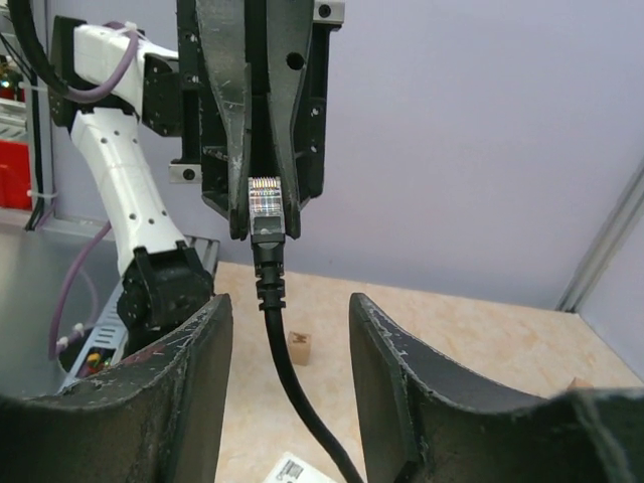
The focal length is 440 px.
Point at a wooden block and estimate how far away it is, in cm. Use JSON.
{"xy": [299, 339], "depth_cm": 56.9}
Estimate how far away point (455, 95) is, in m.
0.689
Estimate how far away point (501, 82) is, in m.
0.683
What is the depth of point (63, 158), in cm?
69.9
